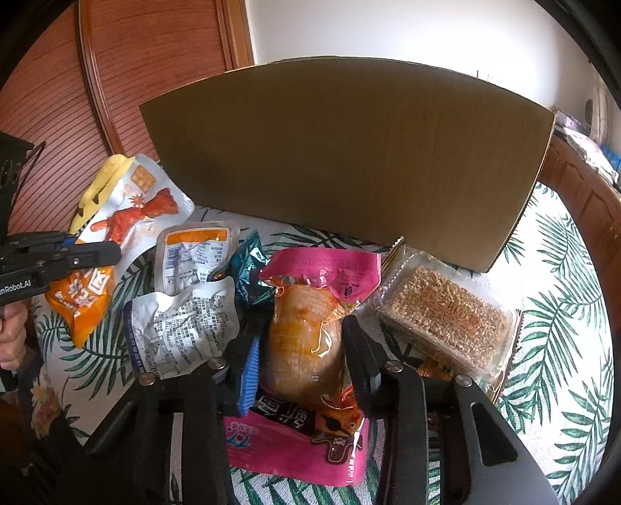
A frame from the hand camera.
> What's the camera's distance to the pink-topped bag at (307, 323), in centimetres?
Depth: 9.7 centimetres.
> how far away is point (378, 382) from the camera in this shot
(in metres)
I'd estimate 0.071 metres.
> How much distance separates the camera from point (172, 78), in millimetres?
654 millimetres or so.
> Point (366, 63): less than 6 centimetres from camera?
No.
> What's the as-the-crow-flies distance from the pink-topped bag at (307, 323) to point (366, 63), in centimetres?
Looks like 11.9 centimetres.
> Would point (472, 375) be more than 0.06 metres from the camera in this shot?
Yes.
